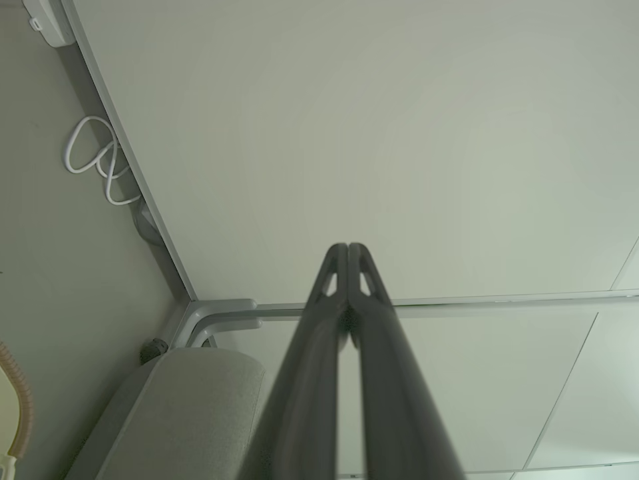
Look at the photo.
### The spot at pixel <583, 414> — depth?
Approx. 105.9 centimeters.

### From the camera's point of view, is the spot at pixel <8, 163> more than 90 centimeters away? Yes or no?
No.

### Which one is more distant from the lens: the spot at pixel <472, 435> or the spot at pixel <4, 159>?
The spot at pixel <472, 435>.

### is the spot at pixel <96, 345> behind the spot at pixel <392, 105> depth-wise
Yes or no?
Yes.

### How far into the scene is the spot at pixel <581, 440>, counting from the camera?
Approx. 115.9 centimeters.

